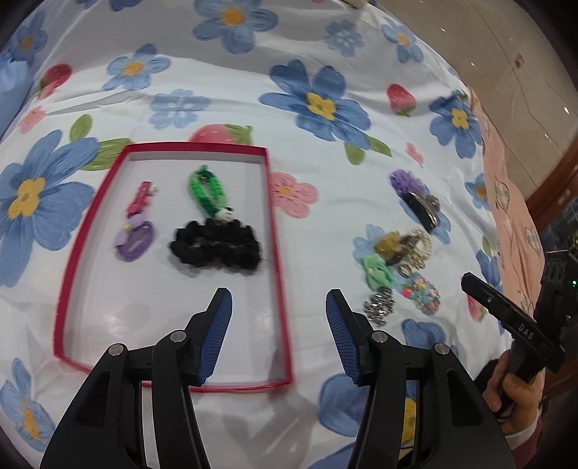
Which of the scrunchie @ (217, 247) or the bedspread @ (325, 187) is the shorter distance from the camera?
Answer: scrunchie
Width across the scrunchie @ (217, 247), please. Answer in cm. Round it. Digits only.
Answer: 5
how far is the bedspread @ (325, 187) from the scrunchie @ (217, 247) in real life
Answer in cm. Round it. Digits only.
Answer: 19
